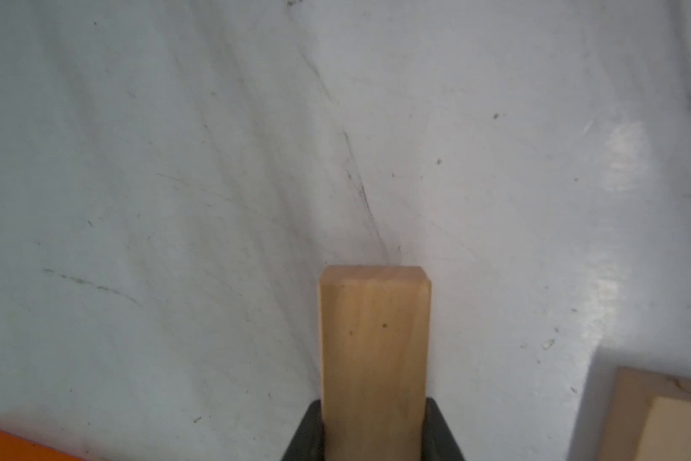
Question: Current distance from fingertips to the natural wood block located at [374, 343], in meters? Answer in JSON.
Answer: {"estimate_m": 0.034}

